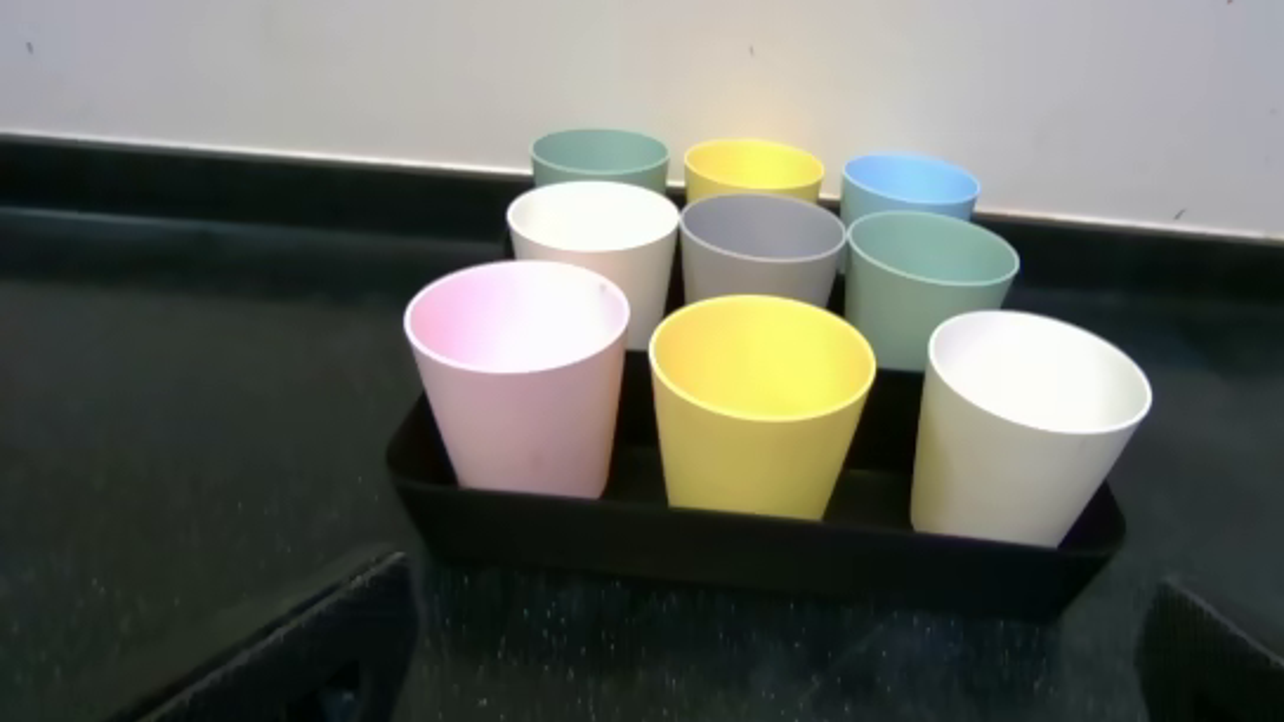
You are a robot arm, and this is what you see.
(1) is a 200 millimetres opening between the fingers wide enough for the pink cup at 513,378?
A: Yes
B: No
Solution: A: Yes
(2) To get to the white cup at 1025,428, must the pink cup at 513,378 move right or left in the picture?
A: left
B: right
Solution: B: right
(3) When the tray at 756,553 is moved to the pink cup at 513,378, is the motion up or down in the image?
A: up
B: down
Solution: A: up
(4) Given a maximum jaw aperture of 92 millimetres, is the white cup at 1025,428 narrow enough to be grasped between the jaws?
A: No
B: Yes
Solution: B: Yes
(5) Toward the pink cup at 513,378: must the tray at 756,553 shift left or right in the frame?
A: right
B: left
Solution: B: left
